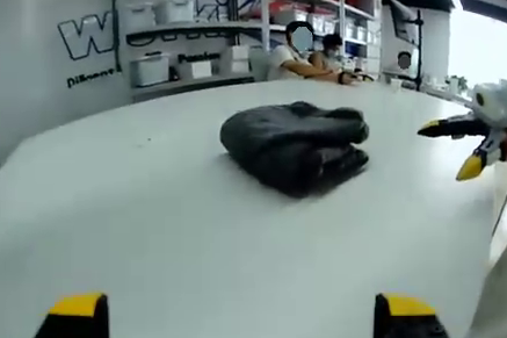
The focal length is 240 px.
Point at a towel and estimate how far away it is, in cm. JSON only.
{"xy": [296, 148], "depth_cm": 29.7}
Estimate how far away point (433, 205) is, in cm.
27.1
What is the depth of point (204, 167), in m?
0.380
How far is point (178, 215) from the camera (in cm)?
27.5
